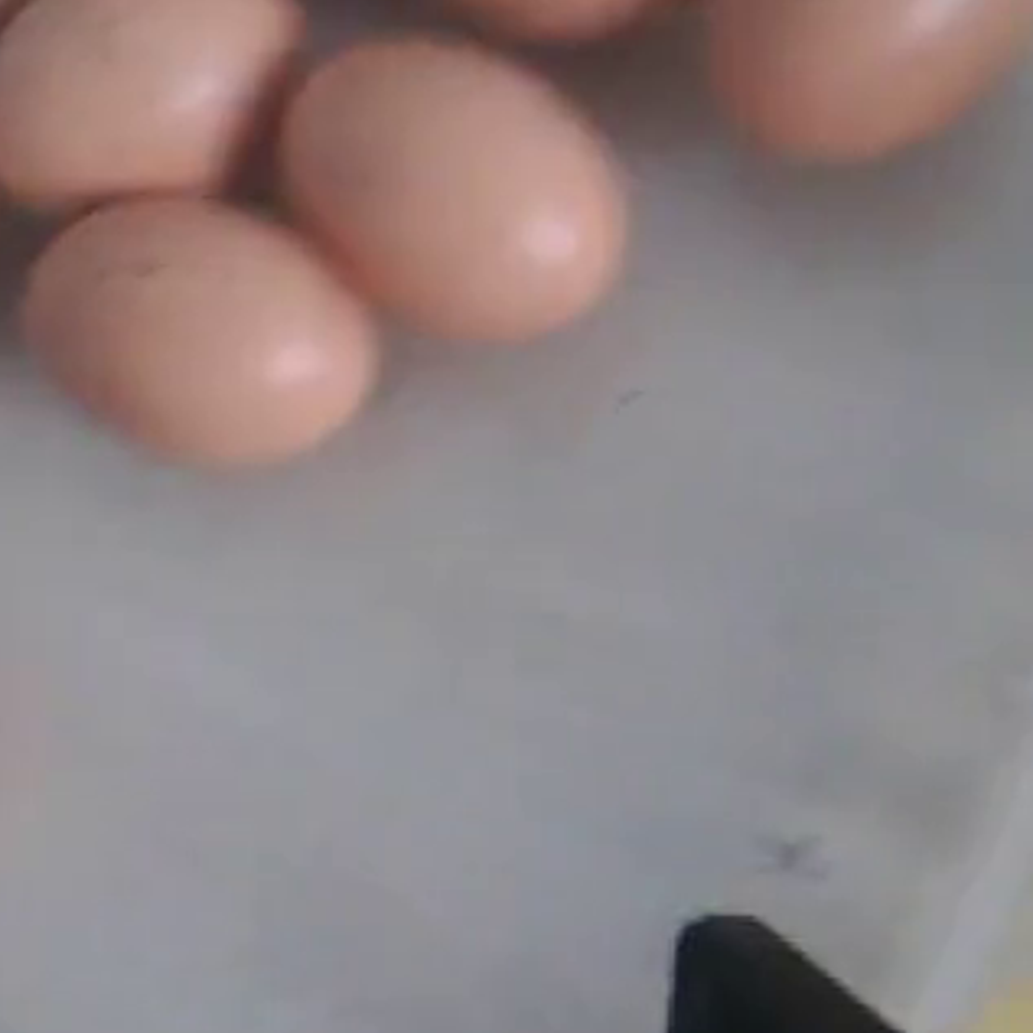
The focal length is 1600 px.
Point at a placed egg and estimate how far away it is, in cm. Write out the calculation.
Position in the image: (180, 314)
Endpoints: (132, 436), (273, 225)
Apparent size = sqrt((273 - 132)^2 + (436 - 225)^2) = 254 px
Real size ≈ 4.1 cm
Distance = focal length * real size / apparent size = 1600 * 4.1 / 254 = 25.8 cm
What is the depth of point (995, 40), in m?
0.235
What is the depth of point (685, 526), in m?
0.264
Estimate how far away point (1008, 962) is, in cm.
23.1
